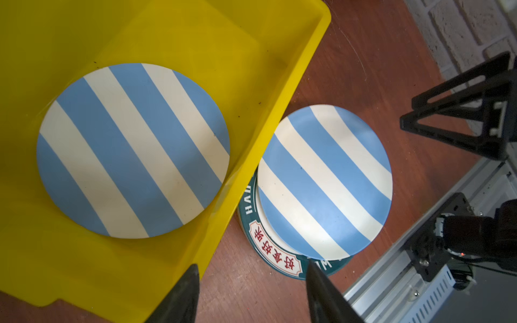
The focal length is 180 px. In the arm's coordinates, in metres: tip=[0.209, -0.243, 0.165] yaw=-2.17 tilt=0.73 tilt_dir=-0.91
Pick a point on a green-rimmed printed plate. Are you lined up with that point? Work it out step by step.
Green-rimmed printed plate: pixel (268, 249)
Spot straight below the gripper: (220, 235)
Gap right in the image ≈ 0.061 m
Gap up in the image ≈ -0.017 m
Image right, in the arm's axes = (cos(yaw), sin(yaw)) = (cos(-2.17), sin(-2.17)) = (-0.564, -0.826)
Image up, in the arm's axes = (-sin(yaw), cos(yaw)) = (0.826, -0.564)
Move = gap right × image right + gap up × image up = 0.061 × (-0.564, -0.826) + (-0.017) × (0.826, -0.564) = (-0.048, -0.041) m
New position = tip + move = (0.209, -0.243) + (-0.048, -0.041) = (0.161, -0.284) m
Length of the move = √((-0.048)² + (-0.041)²) = 0.063 m
Lined up (within 0.02 m)? 0.063 ≥ 0.02, so no
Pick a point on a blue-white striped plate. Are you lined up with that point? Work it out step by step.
Blue-white striped plate: pixel (131, 151)
Spot straight below the gripper: (220, 235)
Gap right in the image ≈ -0.110 m
Gap up in the image ≈ 0.095 m
Image right, in the arm's axes = (cos(yaw), sin(yaw)) = (cos(-2.17), sin(-2.17)) = (-0.564, -0.826)
Image up, in the arm's axes = (-sin(yaw), cos(yaw)) = (0.826, -0.564)
Move = gap right × image right + gap up × image up = -0.110 × (-0.564, -0.826) + 0.095 × (0.826, -0.564) = (0.141, 0.037) m
New position = tip + move = (0.209, -0.243) + (0.141, 0.037) = (0.350, -0.206) m
Length of the move = √(0.141² + 0.037²) = 0.146 m
Lined up (within 0.02 m)? 0.146 ≥ 0.02, so no
